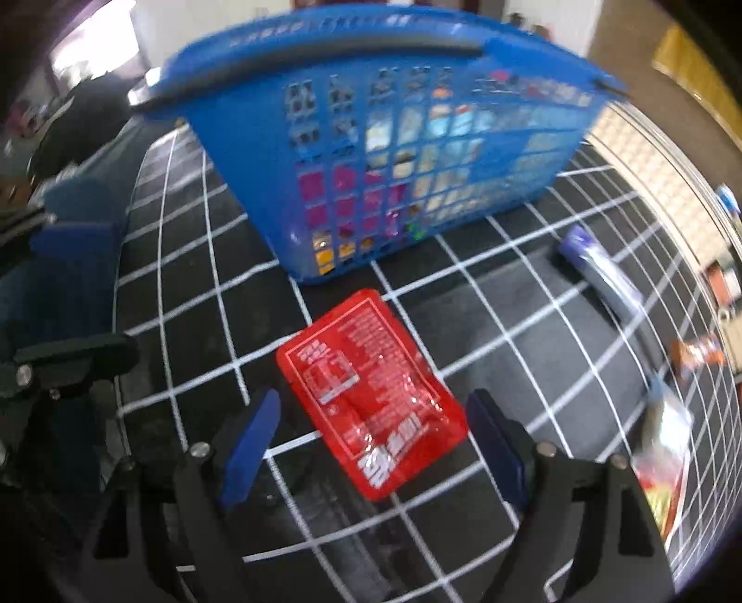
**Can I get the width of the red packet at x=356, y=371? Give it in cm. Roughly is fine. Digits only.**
6

